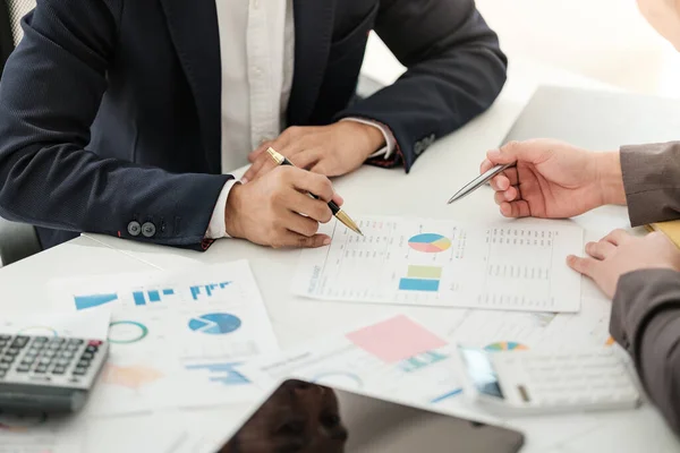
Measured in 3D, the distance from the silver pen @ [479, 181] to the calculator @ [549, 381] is 0.36 m.
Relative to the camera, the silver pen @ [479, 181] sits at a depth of 1.46 m.
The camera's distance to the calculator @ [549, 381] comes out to 1.16 m.
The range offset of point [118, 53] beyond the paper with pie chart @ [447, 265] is 0.21 m.
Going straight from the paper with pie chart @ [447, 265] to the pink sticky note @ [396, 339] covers 0.14 m.
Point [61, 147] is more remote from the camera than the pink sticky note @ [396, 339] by 0.22 m.
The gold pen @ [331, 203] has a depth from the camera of 1.40 m.
